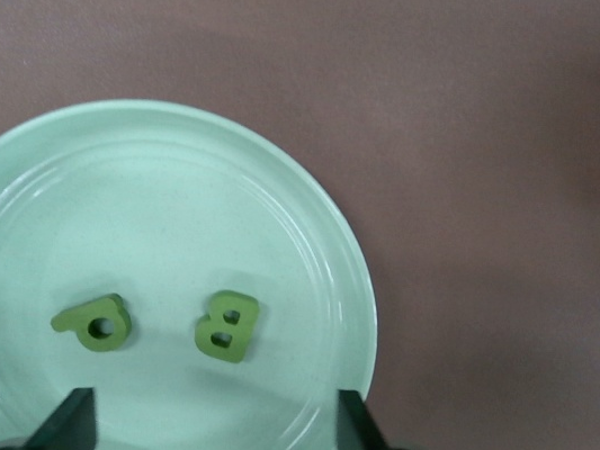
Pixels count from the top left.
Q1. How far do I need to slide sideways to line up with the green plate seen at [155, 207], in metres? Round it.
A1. 0.03 m left

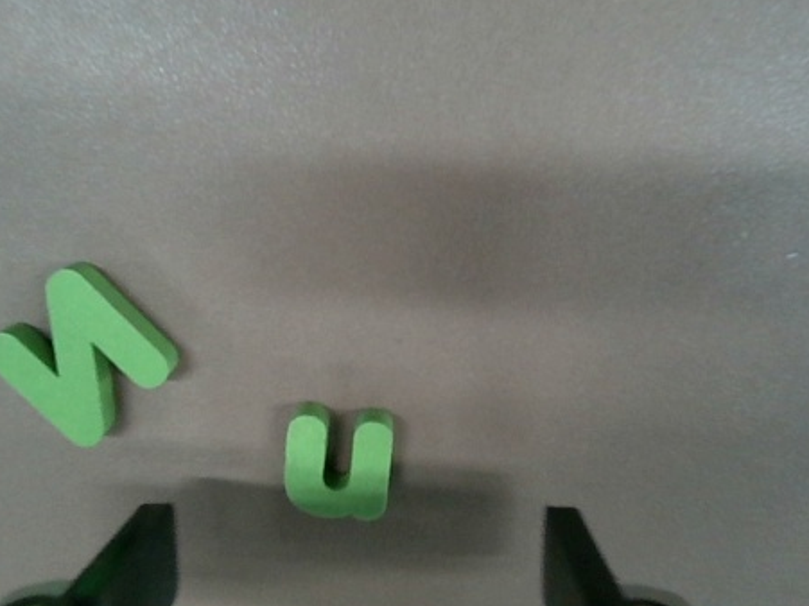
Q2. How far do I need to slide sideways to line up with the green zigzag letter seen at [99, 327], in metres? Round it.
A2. 0.05 m left

